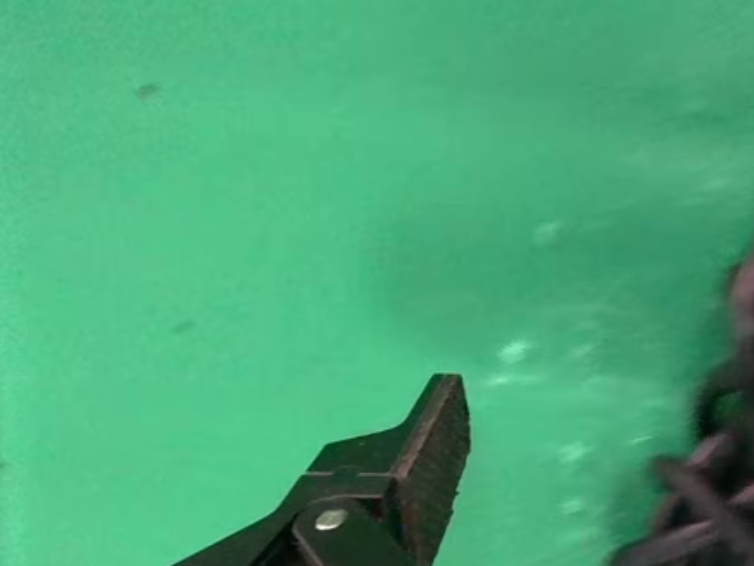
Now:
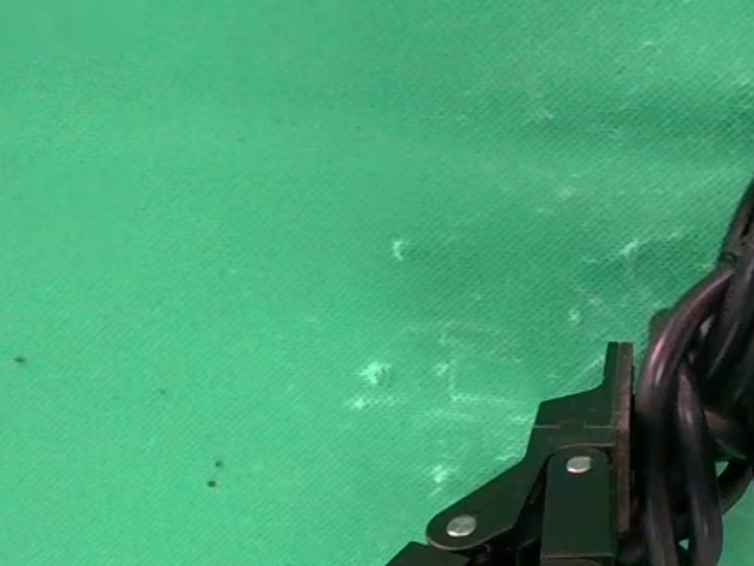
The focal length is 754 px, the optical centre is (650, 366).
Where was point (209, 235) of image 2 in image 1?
[366, 214]
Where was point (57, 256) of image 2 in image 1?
[222, 229]
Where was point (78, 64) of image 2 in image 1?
[256, 47]
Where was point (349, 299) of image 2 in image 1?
[495, 280]
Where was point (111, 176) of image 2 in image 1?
[278, 155]
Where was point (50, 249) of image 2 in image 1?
[216, 222]
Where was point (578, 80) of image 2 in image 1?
[733, 74]
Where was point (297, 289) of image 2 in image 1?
[446, 268]
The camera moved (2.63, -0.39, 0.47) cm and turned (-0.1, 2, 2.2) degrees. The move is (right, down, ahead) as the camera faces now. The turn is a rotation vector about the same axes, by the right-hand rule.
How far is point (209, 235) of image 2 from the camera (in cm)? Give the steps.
Match in image 1: (366, 214)
Lens distortion: small
Without the rotation = (366, 214) rotated by (0.1, -2, -2.2) degrees = (330, 222)
Disparity in x = 330 − 209 = 121 px
Pixels from centre = 330 − 650 = -320 px
Depth = (focal length × move right − pixels from centre × move ahead) / disparity = (754 × 2.63 − (-320) × 0.47) / 121 = (1983.02 − (-150.4)) / 121 = 2133.42 / 121 = 17.6 cm
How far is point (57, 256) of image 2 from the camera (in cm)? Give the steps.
Match in image 1: (222, 229)
Lens distortion: too large to triangulate
Depth by eye ≈ 17.4 cm
